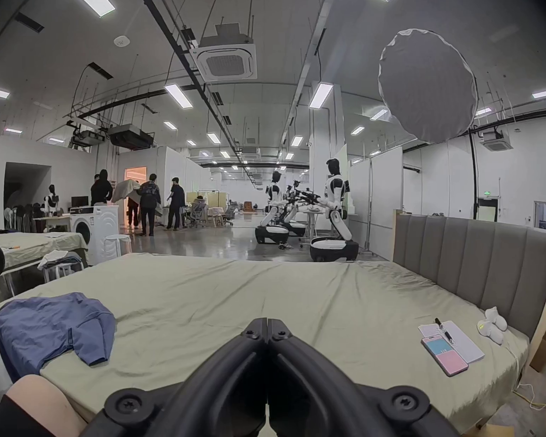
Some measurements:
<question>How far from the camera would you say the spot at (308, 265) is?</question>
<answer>Approximately 48.3 in</answer>
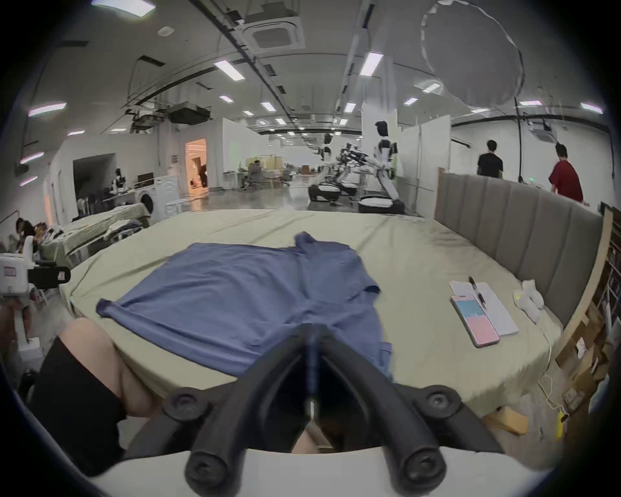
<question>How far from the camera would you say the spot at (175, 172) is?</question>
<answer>Approximately 245.6 in</answer>
